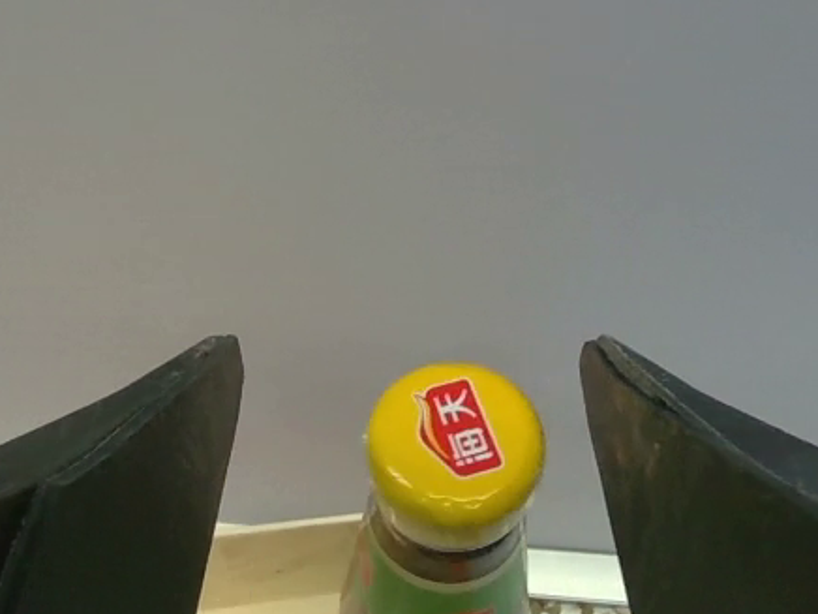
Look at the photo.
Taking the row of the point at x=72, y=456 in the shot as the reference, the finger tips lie above it.
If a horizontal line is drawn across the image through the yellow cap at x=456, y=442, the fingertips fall above it.
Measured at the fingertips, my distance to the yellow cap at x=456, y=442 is 1.0 in.
